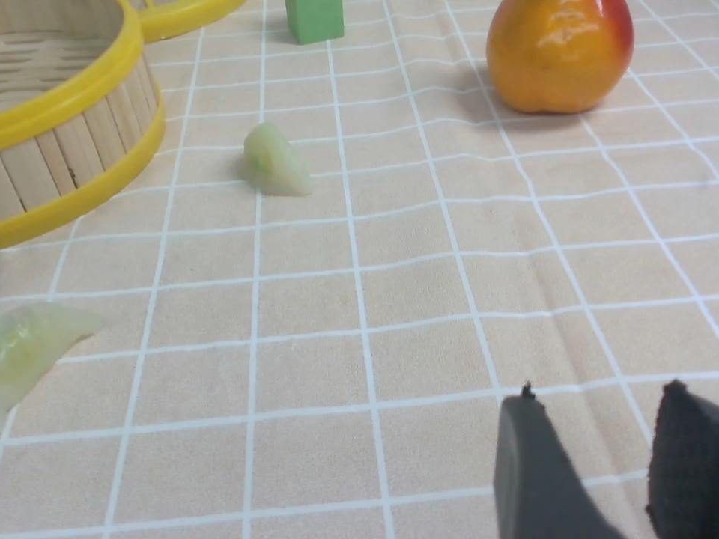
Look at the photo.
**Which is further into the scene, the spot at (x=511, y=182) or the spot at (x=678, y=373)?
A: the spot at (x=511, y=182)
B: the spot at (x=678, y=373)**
A

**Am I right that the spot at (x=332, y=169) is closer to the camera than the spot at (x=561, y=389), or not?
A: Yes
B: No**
B

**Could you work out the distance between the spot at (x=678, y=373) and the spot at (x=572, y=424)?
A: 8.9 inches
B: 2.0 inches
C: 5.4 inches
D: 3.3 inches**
B

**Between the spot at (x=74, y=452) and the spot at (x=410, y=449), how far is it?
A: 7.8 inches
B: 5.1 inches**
B

